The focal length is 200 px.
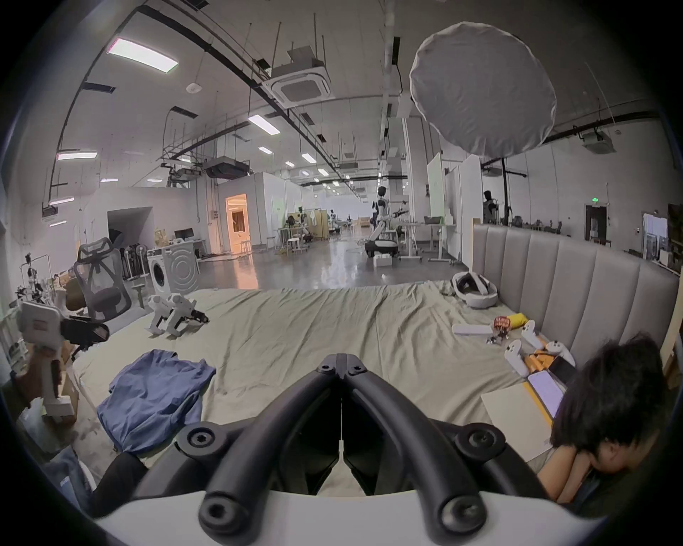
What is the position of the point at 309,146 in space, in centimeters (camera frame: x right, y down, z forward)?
(-119.7, -474.5, 653.3)

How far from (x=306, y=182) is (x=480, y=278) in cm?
751.7

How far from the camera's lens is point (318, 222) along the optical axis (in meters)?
7.075

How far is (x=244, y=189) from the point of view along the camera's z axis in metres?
6.561

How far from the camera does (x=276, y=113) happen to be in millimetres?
3673

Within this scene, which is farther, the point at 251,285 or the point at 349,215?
the point at 349,215

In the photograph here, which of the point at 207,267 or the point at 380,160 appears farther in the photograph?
the point at 380,160

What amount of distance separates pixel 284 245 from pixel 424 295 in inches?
237.34

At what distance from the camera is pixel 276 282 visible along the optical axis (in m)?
3.217

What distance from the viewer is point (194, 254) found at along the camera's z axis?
7.976ft

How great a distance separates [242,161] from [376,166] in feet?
16.771

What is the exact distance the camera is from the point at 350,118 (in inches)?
230.43

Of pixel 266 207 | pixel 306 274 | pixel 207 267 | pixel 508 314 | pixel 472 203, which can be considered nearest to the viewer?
pixel 508 314

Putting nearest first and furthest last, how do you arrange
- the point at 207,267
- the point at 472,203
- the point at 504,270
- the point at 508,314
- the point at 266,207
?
the point at 508,314 < the point at 504,270 < the point at 472,203 < the point at 207,267 < the point at 266,207

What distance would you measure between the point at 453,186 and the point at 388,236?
181.8 cm

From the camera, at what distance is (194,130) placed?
4509mm

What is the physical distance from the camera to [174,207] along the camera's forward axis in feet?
17.233

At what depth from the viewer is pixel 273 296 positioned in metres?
1.102

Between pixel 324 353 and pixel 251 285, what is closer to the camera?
pixel 324 353

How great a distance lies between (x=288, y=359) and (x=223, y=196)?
8.161 m

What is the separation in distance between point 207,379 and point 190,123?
7934mm

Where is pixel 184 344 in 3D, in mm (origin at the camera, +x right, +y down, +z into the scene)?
(-617, 278, 610)

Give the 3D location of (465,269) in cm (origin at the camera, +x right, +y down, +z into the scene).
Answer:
(199.7, -5.9, 287.6)
